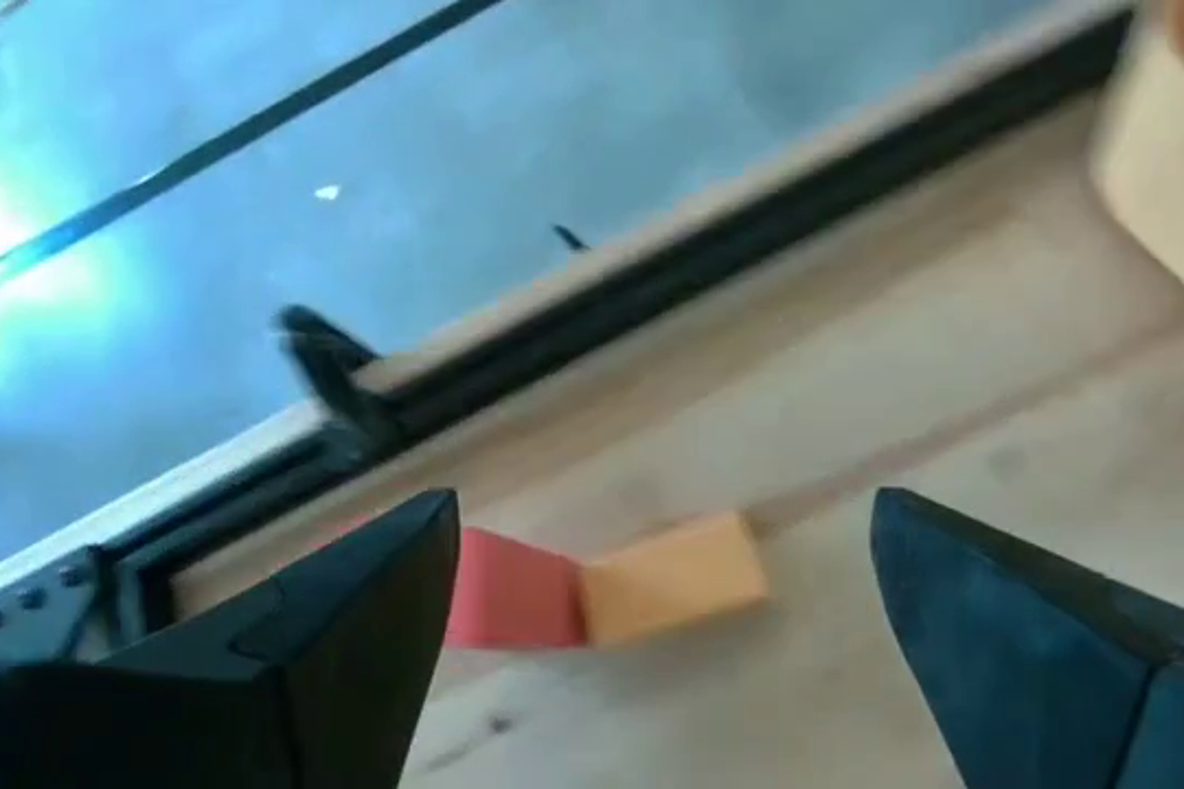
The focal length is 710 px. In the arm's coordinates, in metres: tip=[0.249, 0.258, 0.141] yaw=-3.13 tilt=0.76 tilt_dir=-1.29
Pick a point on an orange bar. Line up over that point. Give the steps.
Orange bar: at (667, 575)
Going straight down, the gripper lands at: (744, 608)
Offset right in the image ≈ -0.025 m
Offset up in the image ≈ 0.012 m
Image right, in the arm's axes = (cos(yaw), sin(yaw)) = (cos(-3.13), sin(-3.13)) = (-1.000, -0.012)
Image up, in the arm's axes = (-sin(yaw), cos(yaw)) = (0.012, -1.000)
Move = offset right × image right + offset up × image up = -0.025 × (-1.000, -0.012) + 0.012 × (0.012, -1.000) = (0.025, -0.012) m
Goal = tip + move = (0.249, 0.258) + (0.025, -0.012) = (0.274, 0.246) m
Length of the move = √(0.025² + (-0.012)²) = 0.028 m
Already lined up (within 0.02 m)? 0.028 ≥ 0.02, so no
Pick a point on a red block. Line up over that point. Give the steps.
Red block: at (509, 592)
Going straight down, the gripper lands at: (744, 608)
Offset right in the image ≈ -0.058 m
Offset up in the image ≈ 0.001 m
Image right, in the arm's axes = (cos(yaw), sin(yaw)) = (cos(-3.13), sin(-3.13)) = (-1.000, -0.012)
Image up, in the arm's axes = (-sin(yaw), cos(yaw)) = (0.012, -1.000)
Move = offset right × image right + offset up × image up = -0.058 × (-1.000, -0.012) + 0.001 × (0.012, -1.000) = (0.058, 0.000) m
Goal = tip + move = (0.249, 0.258) + (0.058, 0.000) = (0.307, 0.258) m
Length of the move = √(0.058² + 0.000²) = 0.058 m
Already lined up (within 0.02 m)? 0.058 ≥ 0.02, so no
